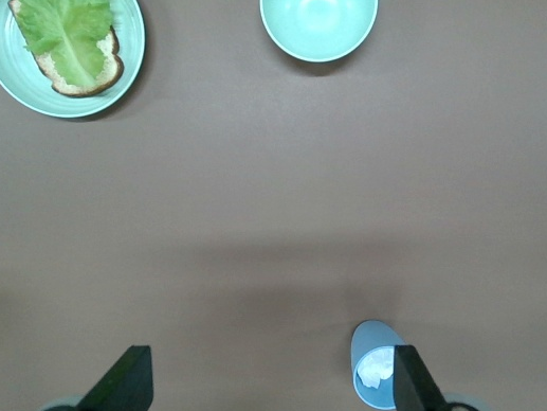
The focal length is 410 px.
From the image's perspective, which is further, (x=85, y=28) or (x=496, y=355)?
(x=496, y=355)

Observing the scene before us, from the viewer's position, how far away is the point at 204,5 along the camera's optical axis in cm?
51.6

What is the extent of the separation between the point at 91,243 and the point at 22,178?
0.123 metres

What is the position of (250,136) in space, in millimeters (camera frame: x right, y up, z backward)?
(-30, 90, -536)

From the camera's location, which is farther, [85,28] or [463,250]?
[463,250]

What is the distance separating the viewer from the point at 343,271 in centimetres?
55.7

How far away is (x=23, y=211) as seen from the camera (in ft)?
1.865

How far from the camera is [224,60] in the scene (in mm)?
524

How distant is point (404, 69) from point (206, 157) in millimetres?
280

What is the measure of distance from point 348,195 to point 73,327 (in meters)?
0.424

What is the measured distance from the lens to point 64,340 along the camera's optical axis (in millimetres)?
594

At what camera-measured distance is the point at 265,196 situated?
547 millimetres

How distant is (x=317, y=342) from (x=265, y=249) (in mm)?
153

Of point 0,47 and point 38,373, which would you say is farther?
point 38,373

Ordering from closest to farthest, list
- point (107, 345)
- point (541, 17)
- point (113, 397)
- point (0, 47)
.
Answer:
point (113, 397) → point (541, 17) → point (0, 47) → point (107, 345)

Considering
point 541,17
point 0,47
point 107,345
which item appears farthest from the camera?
point 107,345

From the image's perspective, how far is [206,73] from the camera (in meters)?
0.528

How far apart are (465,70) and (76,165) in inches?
20.54

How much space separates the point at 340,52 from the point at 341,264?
27.3 cm

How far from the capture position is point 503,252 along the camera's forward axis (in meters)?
0.540

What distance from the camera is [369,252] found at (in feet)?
1.806

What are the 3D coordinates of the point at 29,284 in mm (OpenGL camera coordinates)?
(-335, -108, -584)

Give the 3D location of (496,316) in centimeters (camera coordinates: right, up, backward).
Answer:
(31.2, -15.5, -55.4)
